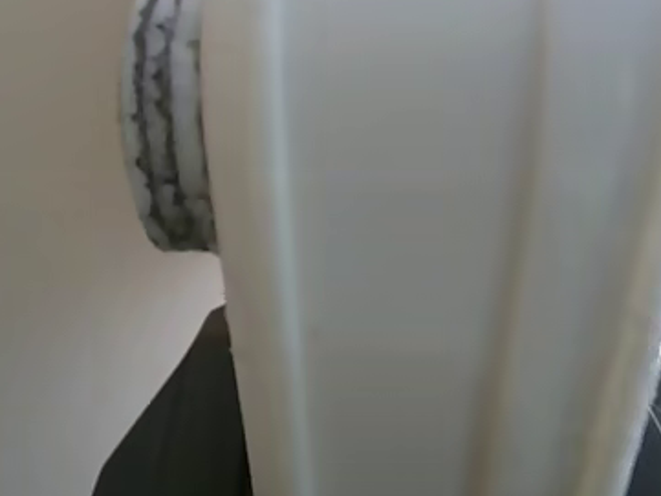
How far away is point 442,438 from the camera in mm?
55

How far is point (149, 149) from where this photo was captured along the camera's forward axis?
0.202 ft

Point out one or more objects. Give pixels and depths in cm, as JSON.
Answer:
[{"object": "box", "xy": [455, 275], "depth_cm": 5.4}]

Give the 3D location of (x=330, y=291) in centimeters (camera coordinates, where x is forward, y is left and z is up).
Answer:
(5.4, 0.0, -0.3)

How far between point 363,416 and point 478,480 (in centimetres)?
1.0

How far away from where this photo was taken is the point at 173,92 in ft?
0.196

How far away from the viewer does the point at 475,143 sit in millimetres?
53

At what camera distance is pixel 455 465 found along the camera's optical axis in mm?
55

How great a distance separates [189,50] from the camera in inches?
2.34

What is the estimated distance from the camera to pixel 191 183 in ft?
0.203

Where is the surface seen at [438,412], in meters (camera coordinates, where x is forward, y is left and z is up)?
(0.055, -0.008, -0.013)

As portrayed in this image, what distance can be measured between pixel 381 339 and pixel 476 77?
0.068ft

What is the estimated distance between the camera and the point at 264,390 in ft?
0.184

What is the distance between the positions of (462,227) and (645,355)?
1.8 cm
